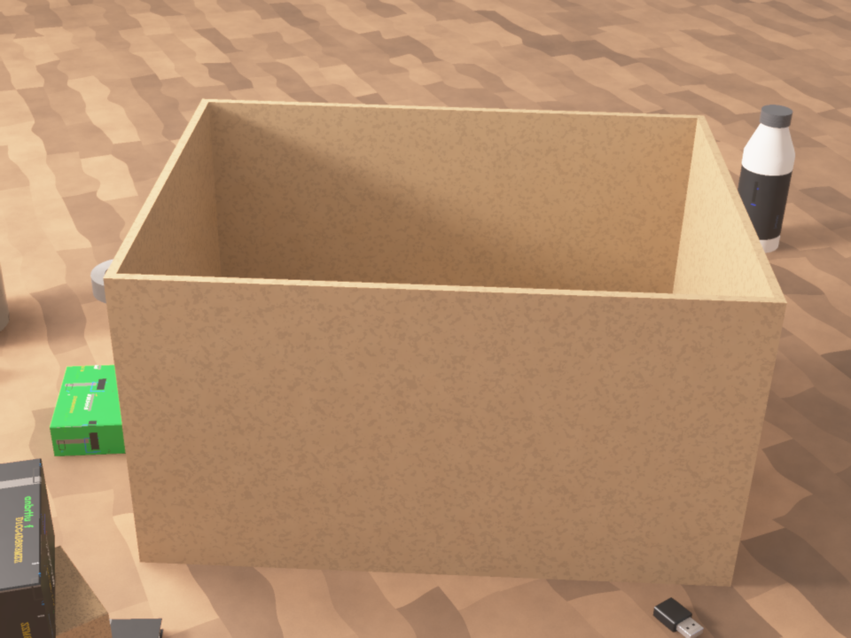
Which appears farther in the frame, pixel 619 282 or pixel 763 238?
pixel 763 238

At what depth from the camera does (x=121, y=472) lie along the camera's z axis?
0.91m

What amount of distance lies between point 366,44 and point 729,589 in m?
1.18

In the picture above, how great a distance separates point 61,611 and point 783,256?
0.85 meters

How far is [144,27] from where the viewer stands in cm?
184.8

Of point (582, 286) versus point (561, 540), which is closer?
point (561, 540)

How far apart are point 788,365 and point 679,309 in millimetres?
389

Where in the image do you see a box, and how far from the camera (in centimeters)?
(88,413), 92.8 centimeters

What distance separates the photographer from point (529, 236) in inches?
40.10

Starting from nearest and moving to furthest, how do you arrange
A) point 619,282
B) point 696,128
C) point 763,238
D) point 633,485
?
point 633,485, point 696,128, point 619,282, point 763,238

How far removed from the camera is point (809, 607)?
80.3cm

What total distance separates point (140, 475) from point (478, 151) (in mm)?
380

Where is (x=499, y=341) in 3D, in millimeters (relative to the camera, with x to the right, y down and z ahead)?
(44, 14, 728)

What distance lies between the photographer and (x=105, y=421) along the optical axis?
919 millimetres

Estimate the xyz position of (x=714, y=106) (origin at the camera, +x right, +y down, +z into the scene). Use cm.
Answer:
(38.1, -28.0, 160.7)

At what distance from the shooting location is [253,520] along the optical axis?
0.81 m

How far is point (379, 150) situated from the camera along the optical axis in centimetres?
98.4

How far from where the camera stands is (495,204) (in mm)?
1005
